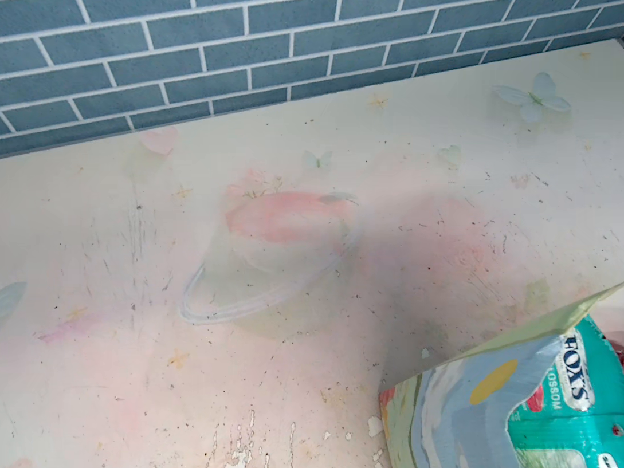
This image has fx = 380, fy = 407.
[request] distance from the point at (583, 128) to the point at (482, 116) (centimetres)? A rough figure will do. Just the number.
[reply] 16
[request] How do the point at (313, 54) and the point at (306, 369) compare, which is closer to the camera?
[reply] point at (306, 369)
[request] Roughly how far is the point at (240, 256) from the point at (2, 307) in the actual scene (centimetres)? A rough figure will do. Just the number.
[reply] 29
